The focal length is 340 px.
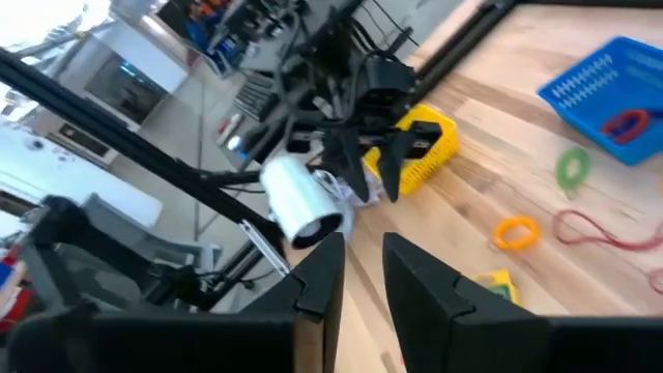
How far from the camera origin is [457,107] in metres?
0.65

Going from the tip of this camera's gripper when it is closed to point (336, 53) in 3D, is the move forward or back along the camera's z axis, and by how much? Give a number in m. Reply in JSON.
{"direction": "forward", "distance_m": 0.263}

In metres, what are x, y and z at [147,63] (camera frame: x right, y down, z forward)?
(-2.569, -1.732, 4.670)

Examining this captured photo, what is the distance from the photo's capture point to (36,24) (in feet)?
12.41

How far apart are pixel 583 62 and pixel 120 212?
1745 mm

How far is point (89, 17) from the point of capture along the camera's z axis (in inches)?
162.25

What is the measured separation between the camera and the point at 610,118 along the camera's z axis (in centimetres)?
43.4

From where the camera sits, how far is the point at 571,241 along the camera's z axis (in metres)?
0.39

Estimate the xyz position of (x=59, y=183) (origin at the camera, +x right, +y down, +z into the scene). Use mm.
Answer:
(-2863, -40, 3511)

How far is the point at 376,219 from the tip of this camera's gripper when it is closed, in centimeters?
52.2

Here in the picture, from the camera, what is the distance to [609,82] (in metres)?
0.46

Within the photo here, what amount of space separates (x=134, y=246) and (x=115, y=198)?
2.75 meters

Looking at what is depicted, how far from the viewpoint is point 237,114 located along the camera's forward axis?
4.340 ft

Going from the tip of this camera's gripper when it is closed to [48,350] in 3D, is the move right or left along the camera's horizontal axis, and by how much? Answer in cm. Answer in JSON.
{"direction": "left", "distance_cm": 4.1}

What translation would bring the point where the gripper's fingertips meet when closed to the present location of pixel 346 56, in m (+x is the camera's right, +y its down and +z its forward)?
(0.006, -0.166, 0.269)

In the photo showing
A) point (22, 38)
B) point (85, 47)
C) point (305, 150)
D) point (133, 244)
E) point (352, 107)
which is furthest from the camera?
point (85, 47)

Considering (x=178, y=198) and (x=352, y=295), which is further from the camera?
(x=178, y=198)

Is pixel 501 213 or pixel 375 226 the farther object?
pixel 375 226

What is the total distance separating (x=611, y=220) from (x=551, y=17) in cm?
42.8

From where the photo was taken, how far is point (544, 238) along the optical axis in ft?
1.35

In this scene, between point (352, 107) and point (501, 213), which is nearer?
point (352, 107)

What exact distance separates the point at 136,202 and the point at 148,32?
2.37m

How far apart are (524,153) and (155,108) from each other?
5347 millimetres

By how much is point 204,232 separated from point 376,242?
280.6cm

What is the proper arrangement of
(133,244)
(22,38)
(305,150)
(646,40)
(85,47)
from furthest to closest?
(85,47) > (22,38) > (133,244) > (646,40) > (305,150)

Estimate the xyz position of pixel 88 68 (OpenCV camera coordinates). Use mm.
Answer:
(-3216, -1572, 4415)

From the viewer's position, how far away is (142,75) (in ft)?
15.39
